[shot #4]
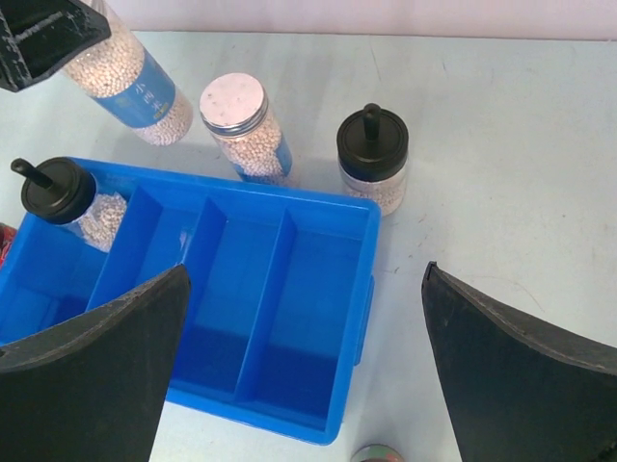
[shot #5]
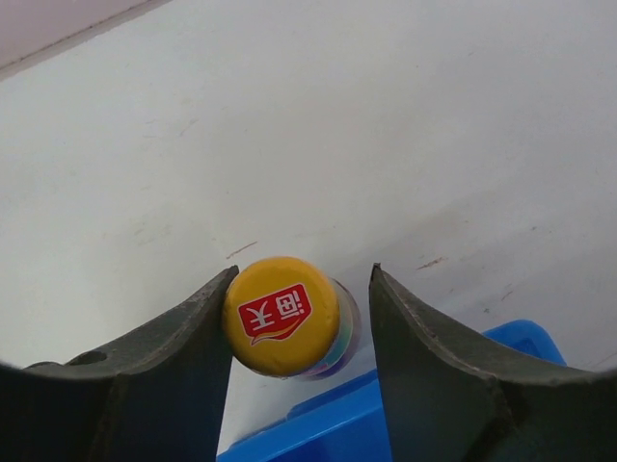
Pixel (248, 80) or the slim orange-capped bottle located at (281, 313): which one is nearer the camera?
The slim orange-capped bottle located at (281, 313).
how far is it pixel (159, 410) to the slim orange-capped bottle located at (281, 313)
5.1 centimeters.
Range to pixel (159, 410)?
6.5 centimeters.
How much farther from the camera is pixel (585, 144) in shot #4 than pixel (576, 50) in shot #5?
10.0 centimeters.
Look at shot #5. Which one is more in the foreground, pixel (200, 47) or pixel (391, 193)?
Pixel (391, 193).
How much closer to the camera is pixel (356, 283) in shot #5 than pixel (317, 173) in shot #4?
17.2 centimeters.
